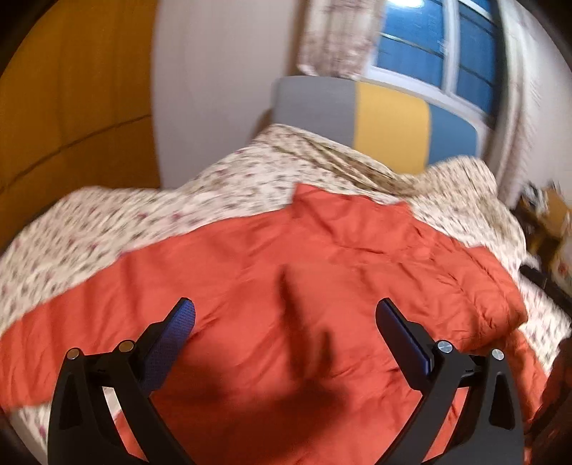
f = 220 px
Q1. What's nearer the camera in this picture, point x=195, y=109 or point x=292, y=65?
A1. point x=292, y=65

Q2. What distance separates point x=366, y=325 from the camera? Use cm. Just the number.
A2. 20.0

Q3. Find the difference in distance from the camera, point x=201, y=121 versus point x=250, y=278. Use cm. Just the number.
A3. 102.1

Q4. What is the true 3D distance from point x=201, y=121 to point x=195, y=109? Use cm. Just the number.
A4. 10.2

Q5. dist point x=153, y=148 to point x=366, y=325? Use cm. Just the number.
A5. 176.0

Q6. distance from camera to point x=379, y=211? Use cm. Just the number.
A6. 35.1

